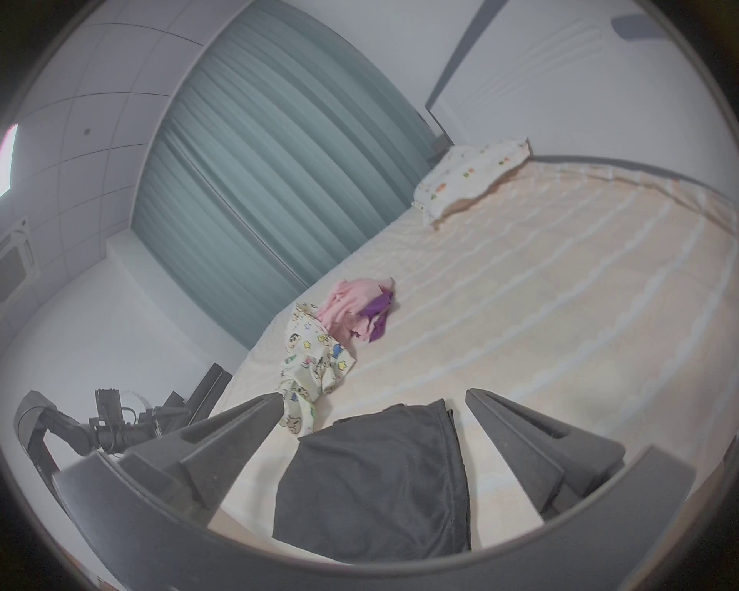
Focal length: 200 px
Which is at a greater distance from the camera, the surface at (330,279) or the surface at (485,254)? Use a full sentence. Out of the surface at (330,279) and the surface at (485,254), the one further from the camera is the surface at (330,279).
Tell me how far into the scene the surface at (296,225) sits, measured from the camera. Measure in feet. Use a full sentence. Relative to the camera, the surface at (296,225) sits at a depth of 5.4ft.
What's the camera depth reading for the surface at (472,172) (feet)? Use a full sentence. Seen from the camera, the surface at (472,172) lies at a depth of 1.8ft.
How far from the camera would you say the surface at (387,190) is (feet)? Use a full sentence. Relative to the camera, the surface at (387,190) sits at a depth of 4.7ft.
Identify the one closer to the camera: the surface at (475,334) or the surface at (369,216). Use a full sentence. Measured from the camera, the closer of the surface at (475,334) and the surface at (369,216) is the surface at (475,334).
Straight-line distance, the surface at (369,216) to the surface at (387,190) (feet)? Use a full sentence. The surface at (387,190) lies at a distance from the surface at (369,216) of about 0.8ft.
